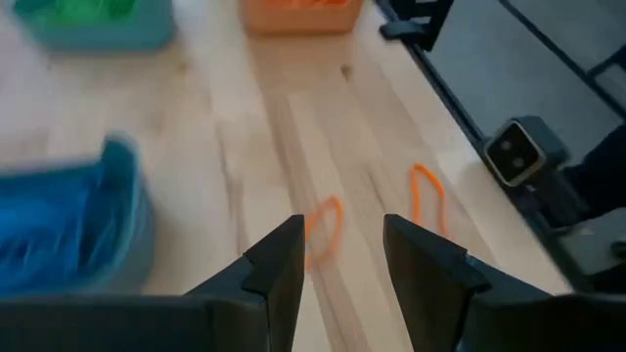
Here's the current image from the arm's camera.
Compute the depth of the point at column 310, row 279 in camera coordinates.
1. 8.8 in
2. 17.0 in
1
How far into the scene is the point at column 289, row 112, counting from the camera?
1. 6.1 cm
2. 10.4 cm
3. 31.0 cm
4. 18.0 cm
3
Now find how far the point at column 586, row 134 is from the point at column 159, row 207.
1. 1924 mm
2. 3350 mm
1
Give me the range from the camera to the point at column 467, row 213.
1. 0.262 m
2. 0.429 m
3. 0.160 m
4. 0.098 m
1
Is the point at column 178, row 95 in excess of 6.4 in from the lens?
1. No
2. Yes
2
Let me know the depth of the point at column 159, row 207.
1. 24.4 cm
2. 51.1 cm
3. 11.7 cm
1
